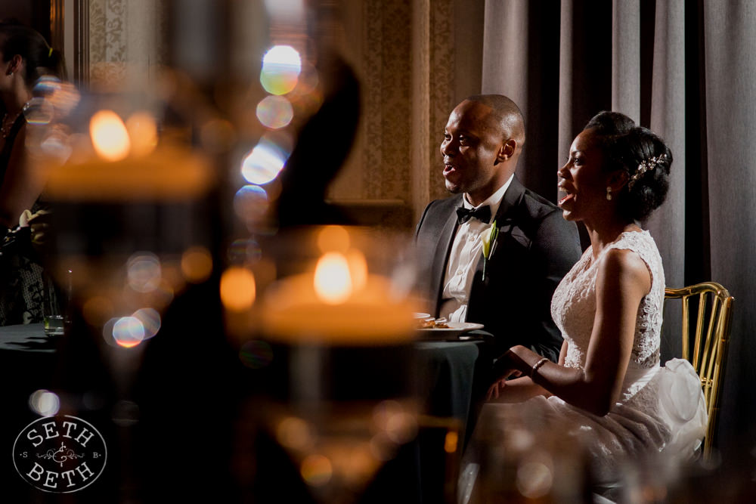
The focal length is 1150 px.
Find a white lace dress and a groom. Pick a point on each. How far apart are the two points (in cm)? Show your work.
White lace dress: pixel (645, 381), depth ≈ 280.9 cm
Groom: pixel (515, 242), depth ≈ 354.9 cm
Gap in the image plane ≈ 41.2 cm
Depth gap = 354.9 − 280.9 = 74.0 cm
Distance = √(gap in the image plane² + depth gap²) = √(41.2² + 74.0²) = 84.7 cm
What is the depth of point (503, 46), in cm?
456.1
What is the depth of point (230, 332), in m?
1.200
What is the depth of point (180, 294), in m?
1.201
